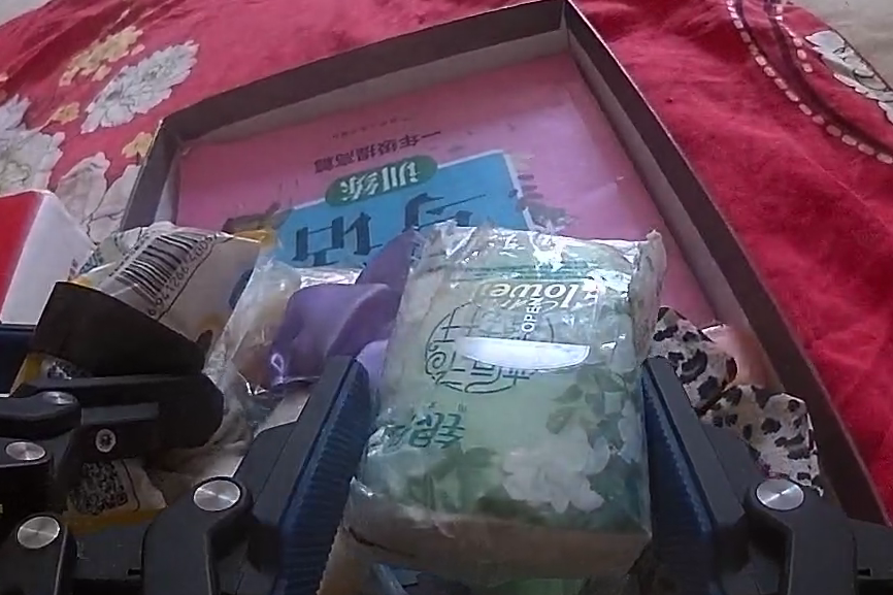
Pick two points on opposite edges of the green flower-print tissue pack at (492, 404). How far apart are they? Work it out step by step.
Real size ≈ 4.6 cm
Edges: (378, 398), (642, 413)
Size in the image = √((642 - 378)² + (413 - 398)²) = 264 px
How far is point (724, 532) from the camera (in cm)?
6.9
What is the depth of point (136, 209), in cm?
25.8
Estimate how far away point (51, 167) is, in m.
0.360
